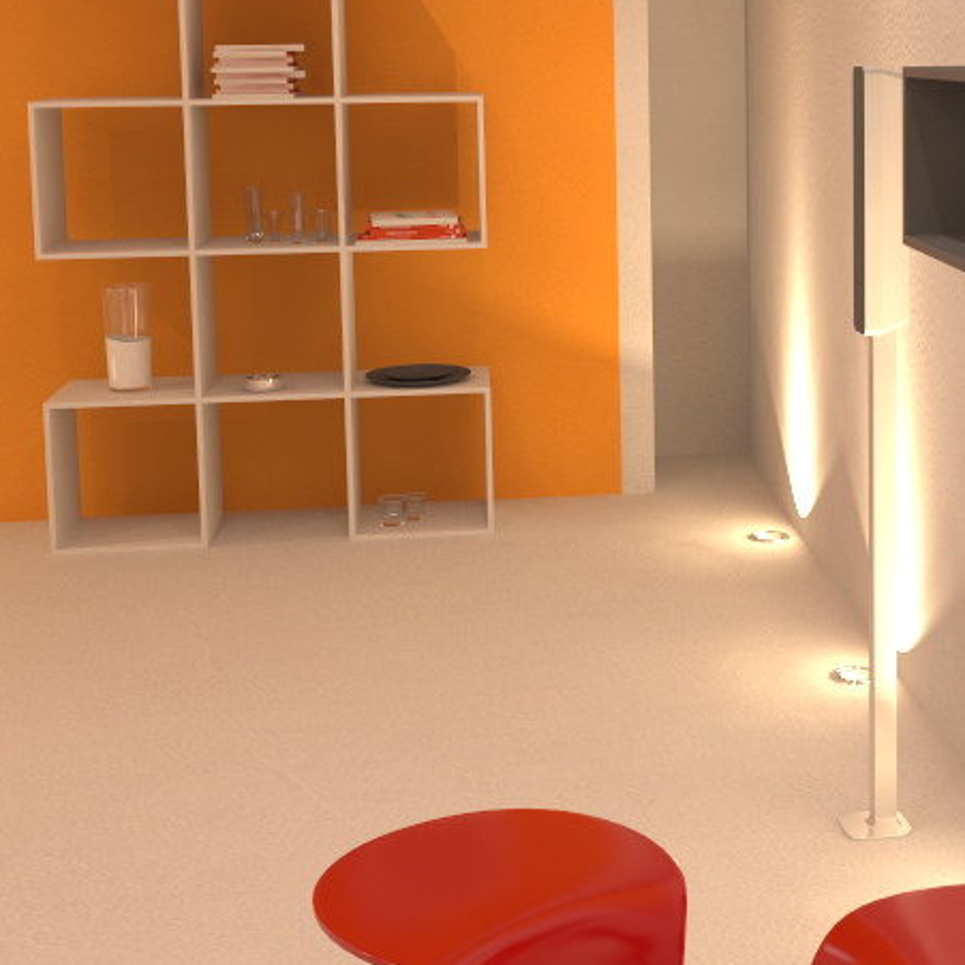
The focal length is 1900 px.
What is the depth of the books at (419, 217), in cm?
523.6
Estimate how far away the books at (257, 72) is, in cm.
518.9
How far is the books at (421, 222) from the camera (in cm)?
525.1
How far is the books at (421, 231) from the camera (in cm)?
525.1
